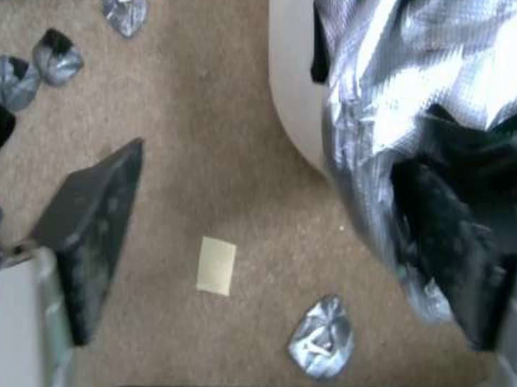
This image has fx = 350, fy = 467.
Question: 2 cm wide hole, the small tan paper slip at 216,265 pass or not
Answer: no

Question: distance from camera to the small tan paper slip at 216,265?
Answer: 35.5 cm

